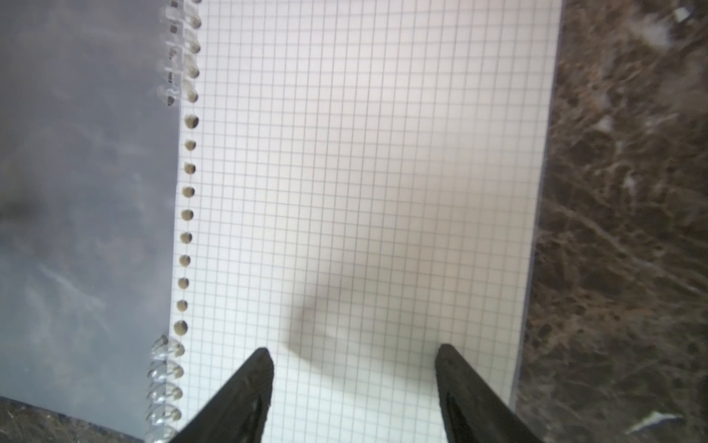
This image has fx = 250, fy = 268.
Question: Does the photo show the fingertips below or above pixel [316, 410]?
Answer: The fingertips appear above pixel [316, 410] in the photo.

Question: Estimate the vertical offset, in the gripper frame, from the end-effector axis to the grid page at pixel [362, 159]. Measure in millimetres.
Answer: The gripper should go 63 mm up.

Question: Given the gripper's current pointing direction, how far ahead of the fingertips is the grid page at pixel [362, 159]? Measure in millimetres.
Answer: Looks like 39 mm.

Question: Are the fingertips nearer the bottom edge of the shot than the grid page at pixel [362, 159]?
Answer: Yes.

